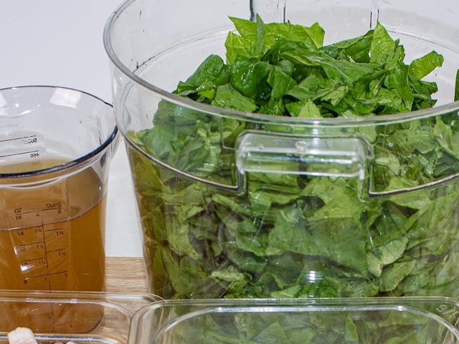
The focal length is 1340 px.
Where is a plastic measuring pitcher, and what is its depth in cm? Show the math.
Pixel: (27, 189)
Edge pixels: (10, 88), (52, 329)
Span in pixels = √((52 − 10)² + (329 − 88)²) = 245 px
Physical span ≈ 12.1 cm
Depth = focal length × physical span / span in pixels = 1340 × 12.1 / 245 = 66.2 cm
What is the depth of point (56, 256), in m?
0.659
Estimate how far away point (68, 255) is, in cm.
66.2
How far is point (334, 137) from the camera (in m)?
0.550
